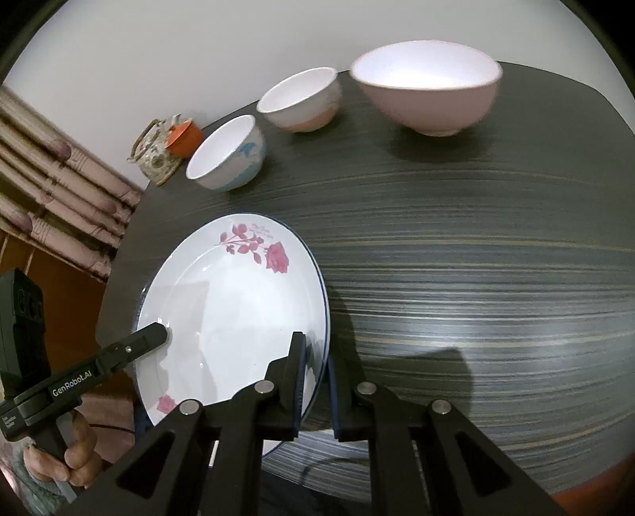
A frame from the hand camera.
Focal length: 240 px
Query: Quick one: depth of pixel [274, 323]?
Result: About 14.3 centimeters from the camera.
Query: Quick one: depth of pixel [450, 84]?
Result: About 18.0 centimeters from the camera.
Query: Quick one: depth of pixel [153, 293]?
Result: About 17.3 centimeters from the camera.
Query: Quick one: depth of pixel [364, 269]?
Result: About 18.7 centimeters from the camera.
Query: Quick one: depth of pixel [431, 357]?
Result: About 14.2 centimeters from the camera.
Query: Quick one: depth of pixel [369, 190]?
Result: About 21.3 centimeters from the camera.
